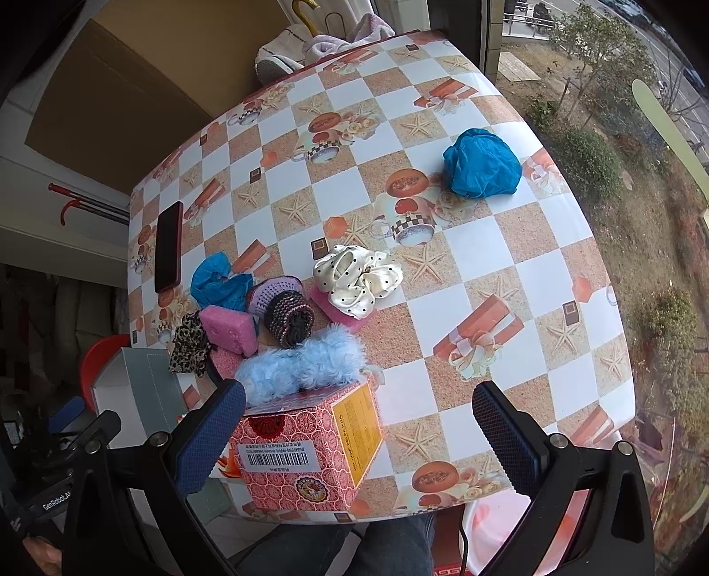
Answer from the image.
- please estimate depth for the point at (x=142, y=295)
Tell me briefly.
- Somewhere near 16.4 inches.
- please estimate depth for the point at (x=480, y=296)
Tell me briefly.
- Somewhere near 10.9 inches.
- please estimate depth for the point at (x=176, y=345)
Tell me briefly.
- Somewhere near 12.9 inches.
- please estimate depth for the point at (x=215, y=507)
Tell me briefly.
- Somewhere near 11.1 inches.
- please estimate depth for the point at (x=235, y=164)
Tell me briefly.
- Somewhere near 15.3 inches.
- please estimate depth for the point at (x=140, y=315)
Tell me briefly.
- Somewhere near 16.2 inches.
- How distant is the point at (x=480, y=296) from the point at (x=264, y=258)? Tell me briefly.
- Just about 10.7 inches.
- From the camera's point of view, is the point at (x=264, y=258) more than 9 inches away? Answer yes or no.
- Yes
